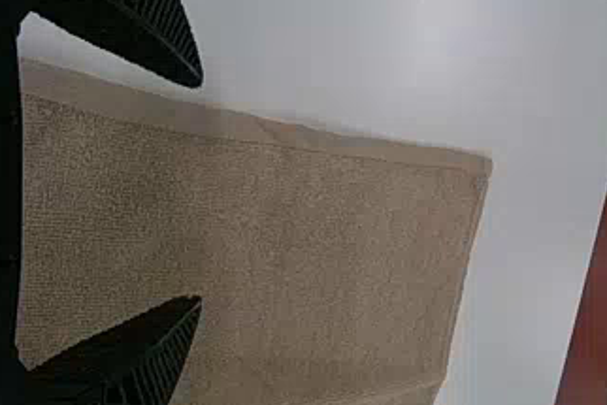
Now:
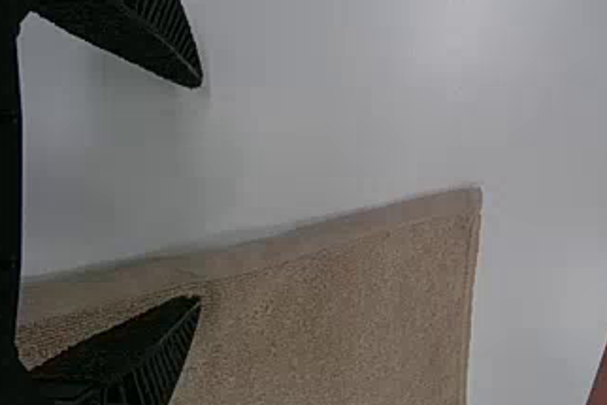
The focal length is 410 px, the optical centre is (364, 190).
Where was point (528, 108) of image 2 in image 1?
[479, 127]
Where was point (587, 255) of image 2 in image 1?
[543, 260]
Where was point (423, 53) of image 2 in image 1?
[382, 81]
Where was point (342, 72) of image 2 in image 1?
[311, 98]
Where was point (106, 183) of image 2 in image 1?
[107, 194]
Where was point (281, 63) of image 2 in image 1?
[259, 90]
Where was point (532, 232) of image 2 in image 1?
[490, 239]
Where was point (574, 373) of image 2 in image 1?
[540, 374]
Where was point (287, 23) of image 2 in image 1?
[263, 57]
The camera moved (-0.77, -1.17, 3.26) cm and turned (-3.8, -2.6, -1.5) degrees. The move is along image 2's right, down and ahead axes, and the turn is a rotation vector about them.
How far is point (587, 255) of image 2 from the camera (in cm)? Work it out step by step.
In image 1: (543, 260)
Lens distortion: small
Without the rotation = (543, 260) rotated by (3.8, 2.6, 1.5) degrees = (562, 238)
Shift in x = 562 - 587 = -25 px
Pixels from centre = 562 - 364 = 198 px
Depth = (focal length * move right - pixels from centre * move ahead) / shift = (410 * (-0.77) - 198 * 3.26) / (-25) = (-315.7 - 645.48) / (-25) = -961.18 / (-25) = 38.4 cm
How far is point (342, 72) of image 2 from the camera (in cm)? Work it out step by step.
In image 1: (311, 98)
Lens distortion: small
Without the rotation = (311, 98) rotated by (3.8, 2.6, 1.5) degrees = (332, 68)
Shift in x = 332 - 342 = -10 px
Pixels from centre = 332 - 364 = -32 px
Depth = (focal length * move right - pixels from centre * move ahead) / shift = (410 * (-0.77) - (-32) * 3.26) / (-10) = (-315.7 - (-104.32)) / (-10) = -211.38 / (-10) = 21.1 cm
